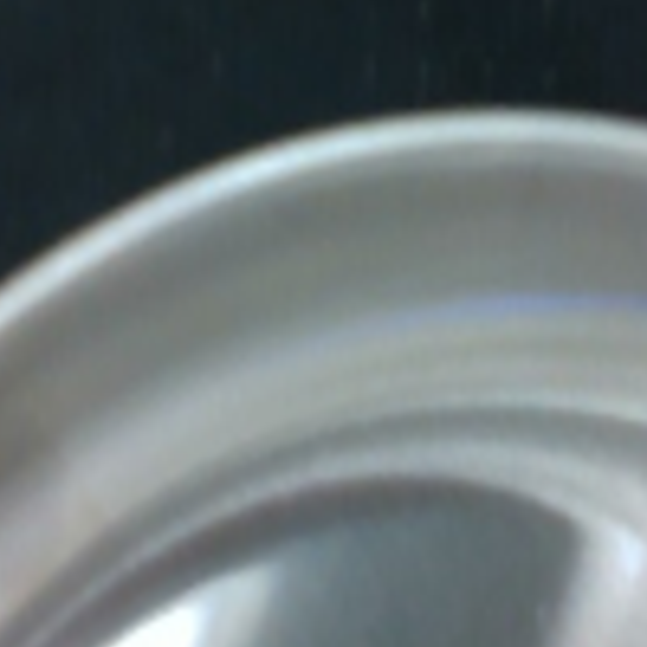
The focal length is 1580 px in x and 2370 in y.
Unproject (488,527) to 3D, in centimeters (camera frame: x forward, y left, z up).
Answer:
(12.1, -1.3, -1.0)

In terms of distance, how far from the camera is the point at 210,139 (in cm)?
13.3

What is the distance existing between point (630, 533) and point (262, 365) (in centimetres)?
2.9

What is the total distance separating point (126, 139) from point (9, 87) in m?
0.010

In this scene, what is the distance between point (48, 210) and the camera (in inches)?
5.22

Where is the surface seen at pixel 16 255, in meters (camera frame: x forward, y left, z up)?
(0.132, 0.026, 0.004)

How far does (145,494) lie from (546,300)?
0.033 m

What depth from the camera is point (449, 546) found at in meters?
0.121

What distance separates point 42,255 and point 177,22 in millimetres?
17

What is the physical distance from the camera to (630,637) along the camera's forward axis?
0.121 m

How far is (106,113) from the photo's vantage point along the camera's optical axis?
0.133 meters

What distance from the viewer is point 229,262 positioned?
12.1cm

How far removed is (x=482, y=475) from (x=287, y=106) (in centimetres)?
2.8

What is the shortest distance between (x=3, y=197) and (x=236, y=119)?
2.0 centimetres

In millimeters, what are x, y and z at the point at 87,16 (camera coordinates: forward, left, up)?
(133, 20, 17)

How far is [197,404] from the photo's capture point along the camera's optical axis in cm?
11.8

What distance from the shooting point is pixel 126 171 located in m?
0.133

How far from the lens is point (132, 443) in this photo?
11.8 cm
